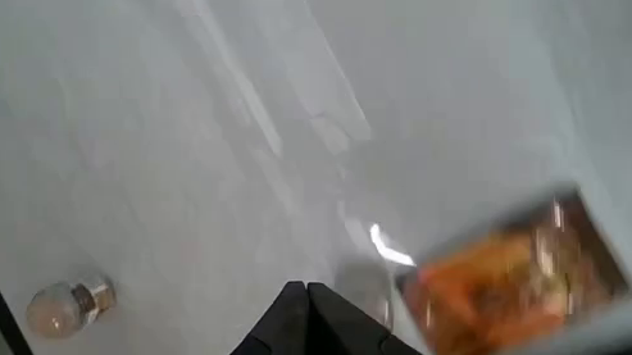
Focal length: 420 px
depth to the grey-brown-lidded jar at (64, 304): 30 centimeters.
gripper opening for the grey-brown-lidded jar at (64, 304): 4 centimeters.
